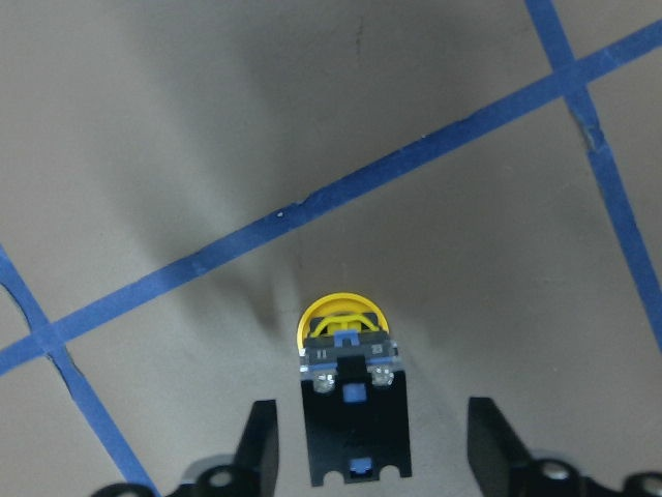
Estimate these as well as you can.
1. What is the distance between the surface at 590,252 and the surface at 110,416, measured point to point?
22.0 centimetres.
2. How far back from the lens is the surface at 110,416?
20.9 centimetres.
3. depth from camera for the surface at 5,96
18.4 centimetres.
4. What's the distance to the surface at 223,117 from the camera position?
18.9 centimetres.
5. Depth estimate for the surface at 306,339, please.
15.8 centimetres.
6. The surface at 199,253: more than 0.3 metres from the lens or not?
No.
